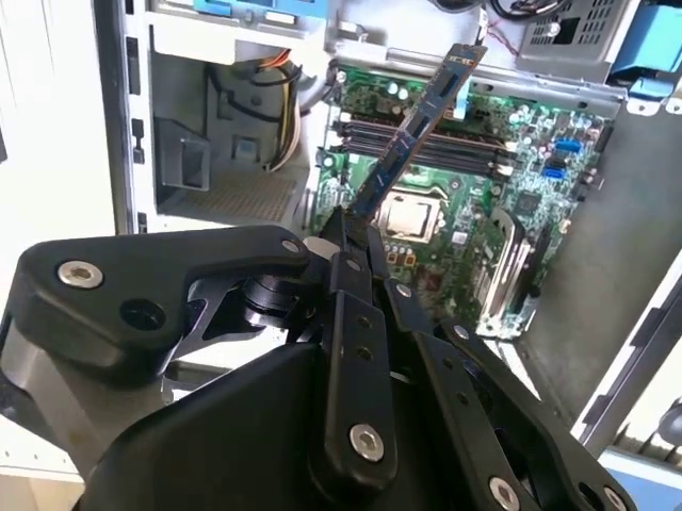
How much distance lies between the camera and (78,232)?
441 millimetres

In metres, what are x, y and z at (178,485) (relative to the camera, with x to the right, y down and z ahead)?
(-0.020, 0.029, 0.052)

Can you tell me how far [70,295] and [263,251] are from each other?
44 mm

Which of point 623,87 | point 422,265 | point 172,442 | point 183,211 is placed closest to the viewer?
point 172,442

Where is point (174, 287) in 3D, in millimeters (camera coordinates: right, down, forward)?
(-30, 6, 77)

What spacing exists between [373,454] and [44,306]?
2.12 inches

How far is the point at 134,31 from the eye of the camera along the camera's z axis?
204mm

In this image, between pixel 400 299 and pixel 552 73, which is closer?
pixel 400 299

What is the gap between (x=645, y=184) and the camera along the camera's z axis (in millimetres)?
315

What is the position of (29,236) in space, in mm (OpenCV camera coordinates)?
(-331, -19, 445)

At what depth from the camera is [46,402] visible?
66 millimetres

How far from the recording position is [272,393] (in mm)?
72

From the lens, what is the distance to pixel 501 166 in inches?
14.37

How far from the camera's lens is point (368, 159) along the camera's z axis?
15.02 inches

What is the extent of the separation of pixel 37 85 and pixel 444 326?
0.428m

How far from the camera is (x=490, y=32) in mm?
345

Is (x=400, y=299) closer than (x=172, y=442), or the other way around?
(x=172, y=442)

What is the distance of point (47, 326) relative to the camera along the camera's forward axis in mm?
63

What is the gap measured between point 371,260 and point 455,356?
0.047 meters

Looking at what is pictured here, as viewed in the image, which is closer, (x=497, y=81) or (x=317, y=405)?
(x=317, y=405)

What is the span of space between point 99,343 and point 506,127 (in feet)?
1.226

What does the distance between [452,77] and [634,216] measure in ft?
0.819

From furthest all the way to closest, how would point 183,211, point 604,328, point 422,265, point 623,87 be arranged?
point 422,265, point 604,328, point 183,211, point 623,87
